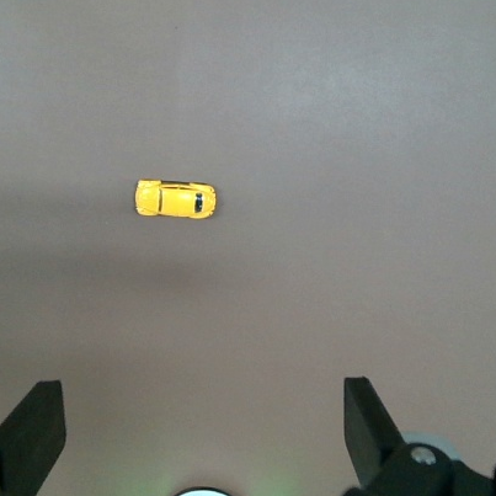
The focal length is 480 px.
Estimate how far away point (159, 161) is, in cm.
64.2
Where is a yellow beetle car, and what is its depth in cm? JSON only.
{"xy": [166, 198], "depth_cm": 60.6}
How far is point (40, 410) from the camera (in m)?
0.133
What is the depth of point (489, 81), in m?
0.605
